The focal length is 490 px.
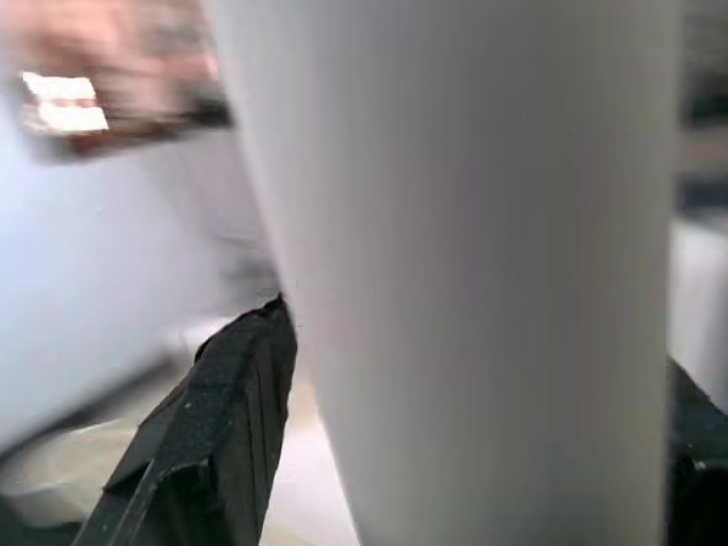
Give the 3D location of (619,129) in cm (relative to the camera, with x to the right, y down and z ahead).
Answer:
(2.5, -1.4, 4.7)

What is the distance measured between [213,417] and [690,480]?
0.060m

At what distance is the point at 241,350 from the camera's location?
0.248ft

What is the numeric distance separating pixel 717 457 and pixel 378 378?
0.139 ft

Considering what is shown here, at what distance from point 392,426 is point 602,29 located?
1.84 inches

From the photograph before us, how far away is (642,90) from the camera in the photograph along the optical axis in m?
0.046

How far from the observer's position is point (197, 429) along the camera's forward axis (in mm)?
64

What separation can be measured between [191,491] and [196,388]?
0.045 ft

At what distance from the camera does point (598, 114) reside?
0.046 m

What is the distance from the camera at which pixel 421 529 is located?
0.063 m

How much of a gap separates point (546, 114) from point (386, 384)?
0.033 m

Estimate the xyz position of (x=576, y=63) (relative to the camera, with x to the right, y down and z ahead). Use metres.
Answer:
(0.019, -0.019, 0.044)

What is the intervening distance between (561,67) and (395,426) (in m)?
0.042

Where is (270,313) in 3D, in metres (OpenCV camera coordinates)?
(-0.016, 0.007, 0.088)

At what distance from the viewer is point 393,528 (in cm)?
6.5

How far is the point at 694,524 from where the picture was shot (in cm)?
6.0

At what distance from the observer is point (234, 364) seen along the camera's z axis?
2.87 inches

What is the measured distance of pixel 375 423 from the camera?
0.060 m
